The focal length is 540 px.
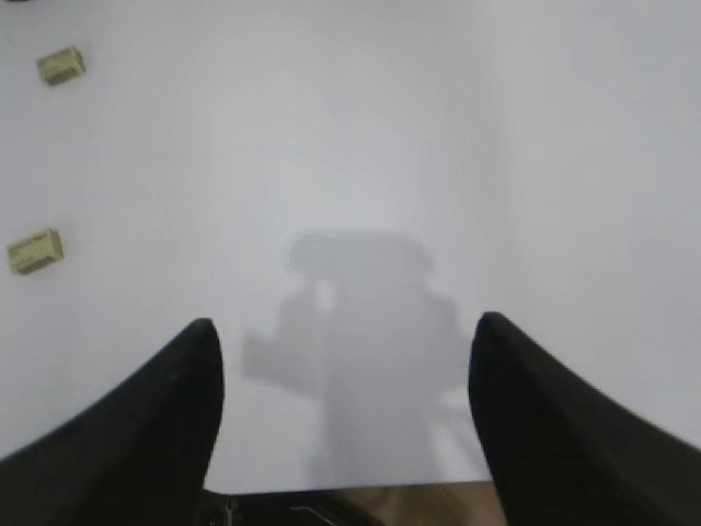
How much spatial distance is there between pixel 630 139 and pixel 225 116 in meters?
0.27

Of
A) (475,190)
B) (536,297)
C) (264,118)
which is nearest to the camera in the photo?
(536,297)

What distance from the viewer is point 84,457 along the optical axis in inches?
2.76

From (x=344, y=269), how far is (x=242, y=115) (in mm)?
139

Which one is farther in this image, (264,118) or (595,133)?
(264,118)

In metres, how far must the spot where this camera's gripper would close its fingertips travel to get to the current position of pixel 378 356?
0.20

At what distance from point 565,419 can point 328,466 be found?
25.0 centimetres

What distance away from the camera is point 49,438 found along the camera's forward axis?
0.07m

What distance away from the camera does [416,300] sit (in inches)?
12.88

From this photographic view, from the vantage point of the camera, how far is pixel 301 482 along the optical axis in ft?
0.99

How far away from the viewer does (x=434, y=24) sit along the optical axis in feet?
1.29

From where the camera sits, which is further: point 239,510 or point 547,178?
point 239,510

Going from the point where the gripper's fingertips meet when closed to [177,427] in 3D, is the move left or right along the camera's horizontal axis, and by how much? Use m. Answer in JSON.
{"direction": "left", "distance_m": 0.029}

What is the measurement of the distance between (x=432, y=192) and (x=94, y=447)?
296 mm

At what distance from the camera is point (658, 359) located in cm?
30.0

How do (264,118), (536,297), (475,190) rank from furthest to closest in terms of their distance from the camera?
1. (264,118)
2. (475,190)
3. (536,297)

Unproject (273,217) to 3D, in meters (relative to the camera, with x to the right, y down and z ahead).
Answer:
(-0.053, -0.017, 0.358)

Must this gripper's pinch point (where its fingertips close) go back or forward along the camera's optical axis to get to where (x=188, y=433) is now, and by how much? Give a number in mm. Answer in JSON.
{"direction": "back", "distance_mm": 22}

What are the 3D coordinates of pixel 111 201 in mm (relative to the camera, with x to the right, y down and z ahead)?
(-169, -29, 378)

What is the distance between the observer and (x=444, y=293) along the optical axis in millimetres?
327

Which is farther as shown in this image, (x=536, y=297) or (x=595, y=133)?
(x=595, y=133)

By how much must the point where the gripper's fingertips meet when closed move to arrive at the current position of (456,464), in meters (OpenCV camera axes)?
(0.058, 0.095, 0.174)

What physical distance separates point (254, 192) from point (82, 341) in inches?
5.71

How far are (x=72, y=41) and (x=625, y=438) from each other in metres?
0.48

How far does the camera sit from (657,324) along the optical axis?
306mm

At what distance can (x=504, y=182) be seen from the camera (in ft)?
1.13

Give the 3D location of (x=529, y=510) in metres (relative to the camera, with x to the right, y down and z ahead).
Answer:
(0.029, 0.044, 0.090)
